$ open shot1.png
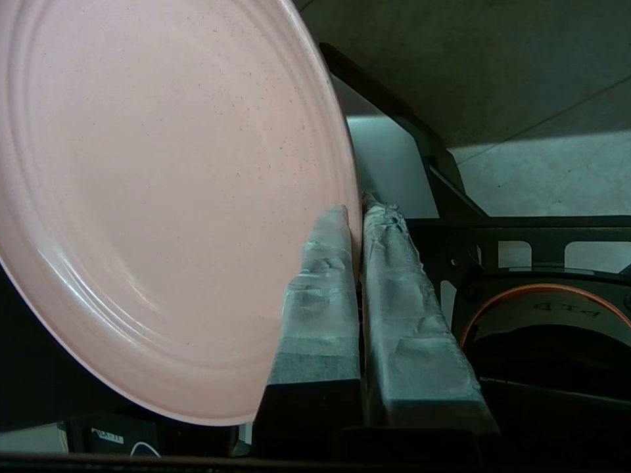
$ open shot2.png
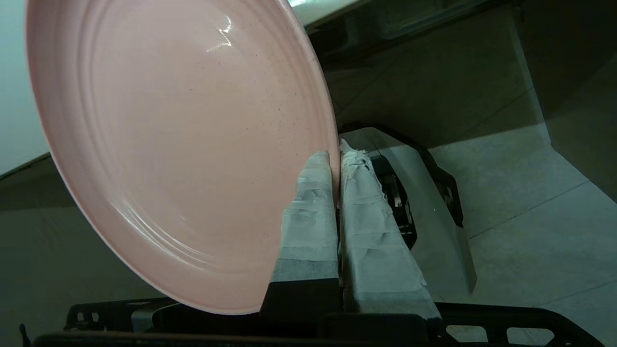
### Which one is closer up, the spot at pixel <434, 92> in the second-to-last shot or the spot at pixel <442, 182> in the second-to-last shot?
the spot at pixel <442, 182> in the second-to-last shot

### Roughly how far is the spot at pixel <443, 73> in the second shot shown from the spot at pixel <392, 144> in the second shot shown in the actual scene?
331 mm

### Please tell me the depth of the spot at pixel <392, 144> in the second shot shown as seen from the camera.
925 mm

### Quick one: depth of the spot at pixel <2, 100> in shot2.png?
374 mm

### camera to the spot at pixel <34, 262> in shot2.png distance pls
872 mm

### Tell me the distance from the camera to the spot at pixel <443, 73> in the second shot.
1022 mm

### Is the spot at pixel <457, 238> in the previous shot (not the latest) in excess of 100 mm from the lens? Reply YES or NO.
YES

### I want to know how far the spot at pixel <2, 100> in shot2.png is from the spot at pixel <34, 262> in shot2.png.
728 mm

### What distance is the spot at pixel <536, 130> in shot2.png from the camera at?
979 mm

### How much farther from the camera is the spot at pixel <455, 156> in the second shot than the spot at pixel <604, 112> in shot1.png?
536 mm

